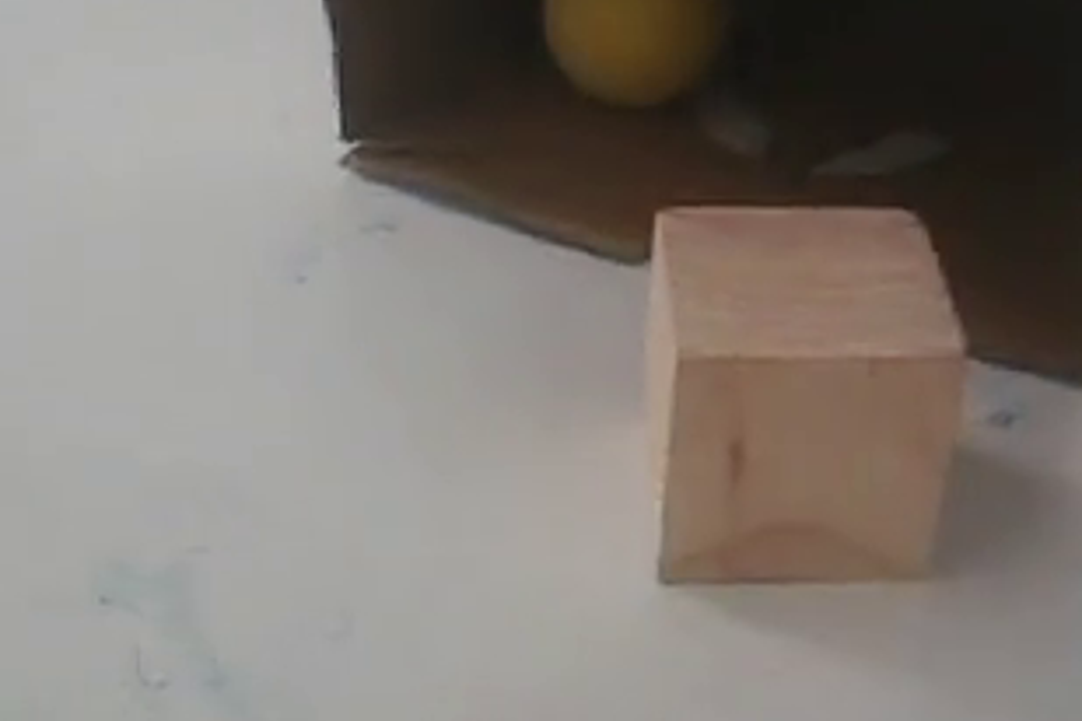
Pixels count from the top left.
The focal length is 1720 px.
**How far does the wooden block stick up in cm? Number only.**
6.0

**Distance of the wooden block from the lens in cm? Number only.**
34.5

